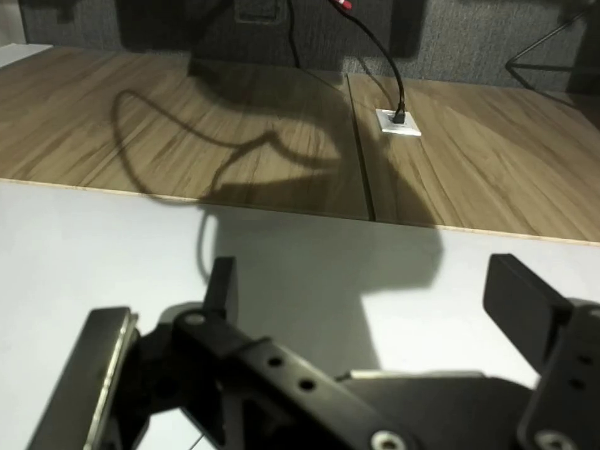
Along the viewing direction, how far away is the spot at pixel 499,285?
15.5 cm.

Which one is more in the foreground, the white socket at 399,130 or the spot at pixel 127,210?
The spot at pixel 127,210.

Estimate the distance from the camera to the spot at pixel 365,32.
128.8 cm.

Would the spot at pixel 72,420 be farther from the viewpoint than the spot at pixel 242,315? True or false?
False.

